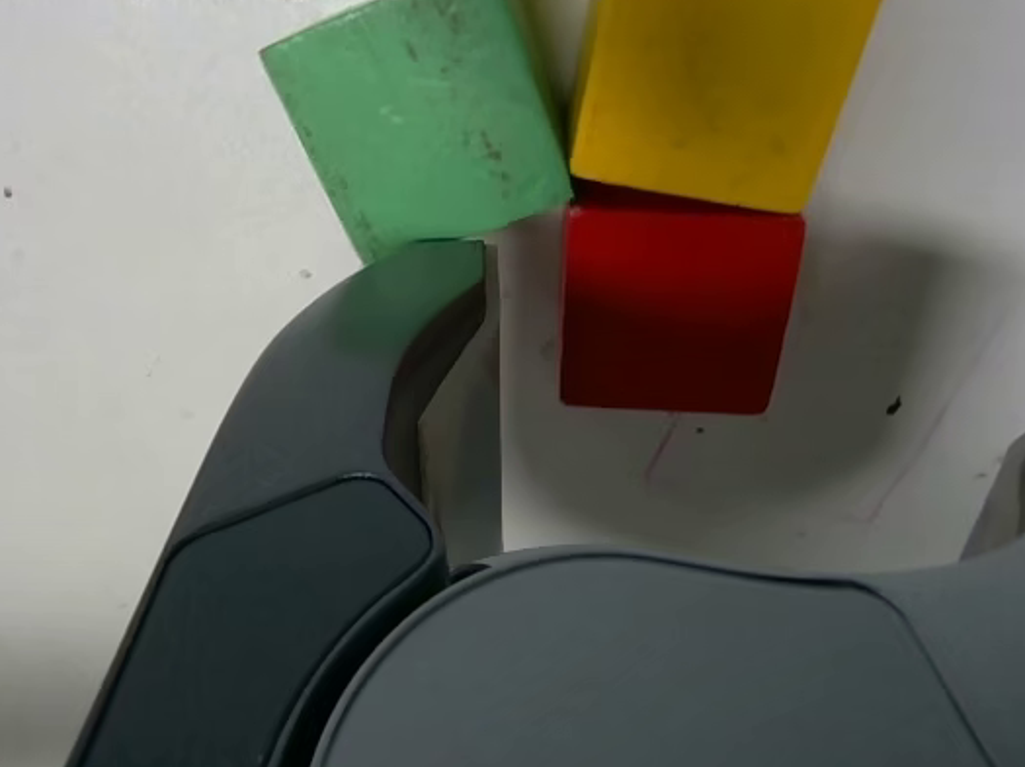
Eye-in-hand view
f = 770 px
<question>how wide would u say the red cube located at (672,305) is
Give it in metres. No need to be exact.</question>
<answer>~0.04 m</answer>
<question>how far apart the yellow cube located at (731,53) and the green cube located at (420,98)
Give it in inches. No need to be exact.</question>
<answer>~2 in</answer>
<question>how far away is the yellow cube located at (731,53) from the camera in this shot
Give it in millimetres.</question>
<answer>~117 mm</answer>
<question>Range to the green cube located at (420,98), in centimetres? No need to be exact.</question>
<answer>~12 cm</answer>
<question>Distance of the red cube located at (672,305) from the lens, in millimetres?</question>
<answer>~136 mm</answer>
